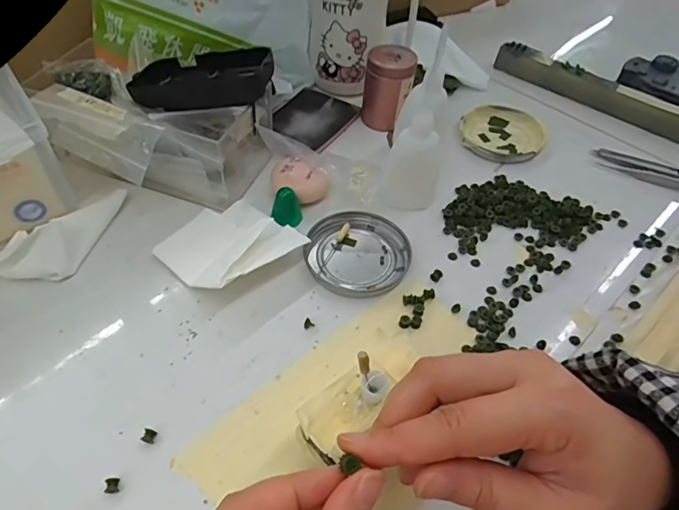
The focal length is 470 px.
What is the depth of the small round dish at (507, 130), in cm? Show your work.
Endpoints: (459, 122), (544, 145)
Actual size: about 8.5 cm
Size in the image = sqrt((544 - 459)^2 + (145 - 122)^2) = 88 px
Depth = focal length * actual size / size in the image = 470 * 8.5 / 88 = 45.4 cm
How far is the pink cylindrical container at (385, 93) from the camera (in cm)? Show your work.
Endpoints: (394, 44), (383, 131)
Actual size: about 8.3 cm
Size in the image = sqrt((394 - 383)^2 + (131 - 44)^2) = 88 px
Depth = focal length * actual size / size in the image = 470 * 8.3 / 88 = 44.3 cm
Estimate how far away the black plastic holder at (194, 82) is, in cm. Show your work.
Endpoints: (127, 90), (273, 74)
Actual size: about 11.4 cm
Size in the image = sqrt((273 - 127)^2 + (90 - 74)^2) = 147 px
Depth = focal length * actual size / size in the image = 470 * 11.4 / 147 = 36.4 cm
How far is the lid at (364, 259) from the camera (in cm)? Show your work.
Endpoints: (302, 254), (412, 254)
Actual size: about 8.3 cm
Size in the image = 412 - 302 = 110 px
Depth = focal length * actual size / size in the image = 470 * 8.3 / 110 = 35.5 cm
